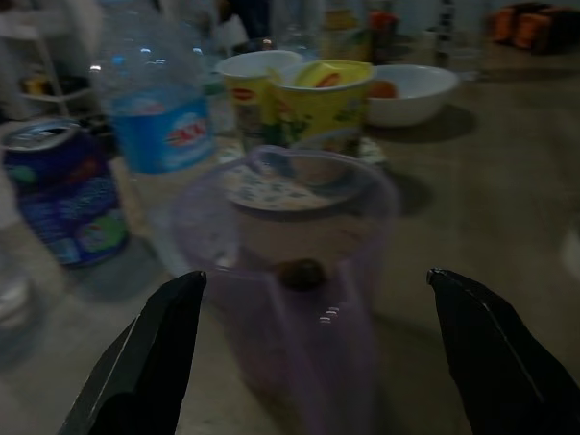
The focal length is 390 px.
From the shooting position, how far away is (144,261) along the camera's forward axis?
339 mm

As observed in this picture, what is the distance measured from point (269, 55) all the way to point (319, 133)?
0.447ft

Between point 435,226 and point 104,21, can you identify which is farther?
point 435,226

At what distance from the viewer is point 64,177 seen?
0.302 meters

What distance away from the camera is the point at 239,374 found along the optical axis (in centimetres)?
22.3

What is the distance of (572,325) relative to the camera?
23.6 cm

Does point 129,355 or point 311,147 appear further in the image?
point 311,147

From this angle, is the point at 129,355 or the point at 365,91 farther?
the point at 365,91

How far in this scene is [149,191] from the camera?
0.272 m

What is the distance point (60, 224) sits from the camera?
12.43 inches

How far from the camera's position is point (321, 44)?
55.5 centimetres

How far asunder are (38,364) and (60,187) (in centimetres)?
13.2

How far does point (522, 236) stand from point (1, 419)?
0.372m

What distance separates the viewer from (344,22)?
59.2cm

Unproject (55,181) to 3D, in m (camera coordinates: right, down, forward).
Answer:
(-0.183, -0.028, 0.299)

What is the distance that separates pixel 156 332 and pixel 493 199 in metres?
0.357

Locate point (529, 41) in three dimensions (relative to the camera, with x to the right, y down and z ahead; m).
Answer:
(0.478, -0.350, 0.774)
